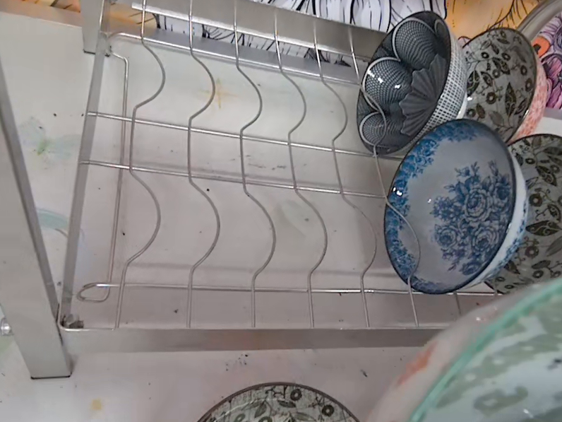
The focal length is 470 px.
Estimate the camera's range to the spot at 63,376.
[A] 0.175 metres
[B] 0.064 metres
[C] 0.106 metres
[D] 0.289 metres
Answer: D
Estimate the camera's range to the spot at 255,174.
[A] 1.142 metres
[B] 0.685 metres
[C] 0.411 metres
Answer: C
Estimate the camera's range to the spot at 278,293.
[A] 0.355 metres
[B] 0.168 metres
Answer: A
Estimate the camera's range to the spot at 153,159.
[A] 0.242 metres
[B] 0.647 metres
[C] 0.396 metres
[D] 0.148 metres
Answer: C
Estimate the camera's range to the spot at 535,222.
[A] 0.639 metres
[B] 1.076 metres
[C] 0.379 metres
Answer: C
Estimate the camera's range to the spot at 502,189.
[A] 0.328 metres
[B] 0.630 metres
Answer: A
